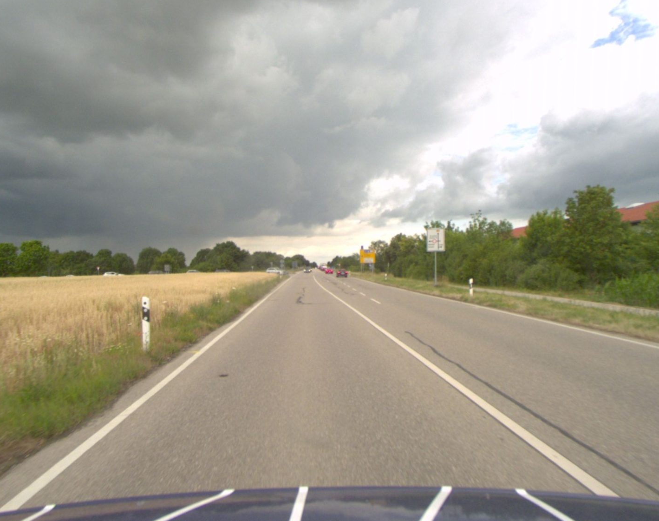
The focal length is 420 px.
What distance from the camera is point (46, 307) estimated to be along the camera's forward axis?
947 centimetres

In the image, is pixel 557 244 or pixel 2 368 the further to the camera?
pixel 557 244

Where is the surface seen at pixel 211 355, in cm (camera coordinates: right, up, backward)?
(-235, -187, -816)

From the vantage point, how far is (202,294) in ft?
58.5

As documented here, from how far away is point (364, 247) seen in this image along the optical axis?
244ft

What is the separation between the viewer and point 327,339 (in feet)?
31.7

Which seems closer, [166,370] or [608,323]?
[166,370]

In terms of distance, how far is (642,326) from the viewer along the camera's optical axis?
10266mm

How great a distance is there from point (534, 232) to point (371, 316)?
23.2 metres

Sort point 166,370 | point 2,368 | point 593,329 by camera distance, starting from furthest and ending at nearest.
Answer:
1. point 593,329
2. point 166,370
3. point 2,368

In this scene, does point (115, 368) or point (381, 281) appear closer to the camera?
point (115, 368)

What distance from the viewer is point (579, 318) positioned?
1189 cm

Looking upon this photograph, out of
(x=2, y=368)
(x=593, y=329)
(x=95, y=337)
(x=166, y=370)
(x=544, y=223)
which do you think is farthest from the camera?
(x=544, y=223)

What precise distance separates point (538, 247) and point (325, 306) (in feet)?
69.6

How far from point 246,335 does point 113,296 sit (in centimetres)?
479

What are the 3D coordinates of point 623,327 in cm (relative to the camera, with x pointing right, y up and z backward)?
(689, -159, -1039)

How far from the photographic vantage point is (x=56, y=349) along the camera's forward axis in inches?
259

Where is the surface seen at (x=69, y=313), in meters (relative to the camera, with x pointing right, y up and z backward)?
(-5.93, -1.22, -9.22)

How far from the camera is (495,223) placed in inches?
1659

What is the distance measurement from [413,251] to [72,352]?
2751 inches

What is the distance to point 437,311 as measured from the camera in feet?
51.4

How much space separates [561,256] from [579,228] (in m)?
3.67

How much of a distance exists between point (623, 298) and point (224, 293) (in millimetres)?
18708
